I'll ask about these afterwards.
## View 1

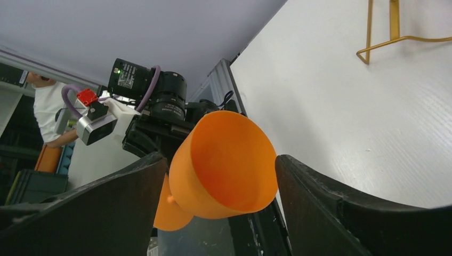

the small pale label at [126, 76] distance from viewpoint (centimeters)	35
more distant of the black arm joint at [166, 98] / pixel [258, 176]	black arm joint at [166, 98]
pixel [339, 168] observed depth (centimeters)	39
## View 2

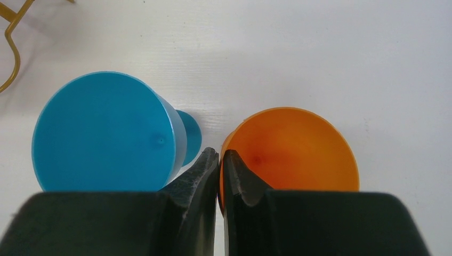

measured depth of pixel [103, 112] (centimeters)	16
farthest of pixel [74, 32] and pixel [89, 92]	pixel [74, 32]
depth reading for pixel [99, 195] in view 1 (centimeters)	7
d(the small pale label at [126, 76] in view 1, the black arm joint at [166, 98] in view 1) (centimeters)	7
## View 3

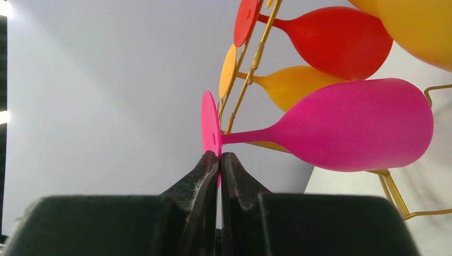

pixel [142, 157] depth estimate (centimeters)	71
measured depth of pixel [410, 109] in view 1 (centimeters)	33
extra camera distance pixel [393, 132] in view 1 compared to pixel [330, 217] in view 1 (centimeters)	27
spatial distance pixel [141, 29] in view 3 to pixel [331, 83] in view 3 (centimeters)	52
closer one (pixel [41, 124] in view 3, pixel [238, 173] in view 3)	pixel [238, 173] in view 3
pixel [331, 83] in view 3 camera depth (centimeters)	31
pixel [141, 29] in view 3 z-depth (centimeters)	62
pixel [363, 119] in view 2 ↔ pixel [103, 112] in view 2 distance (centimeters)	30
